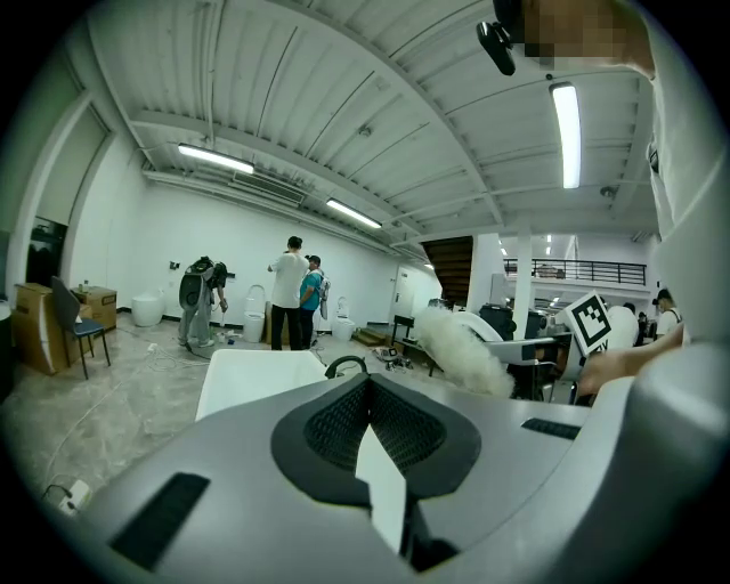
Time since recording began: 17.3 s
how far behind the spot at (392, 139), depth-wise, is the spot at (480, 305)? (Unit: feet) A rough figure will do.
How much farther the spot at (480, 305) is than the spot at (392, 139) from the camera: 6ft.
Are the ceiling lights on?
Yes, they're lit.
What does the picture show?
A fisheye view past a gripper's dark textured jaws into a white-walled room with several people, toilets along the wall, cardboard boxes and a fluffy pale object.
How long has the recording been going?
It has been going for 17.3 seconds.
does the camera sit more than 0.9ft from the duster at (456, 347)
Reply YES or NO.
NO
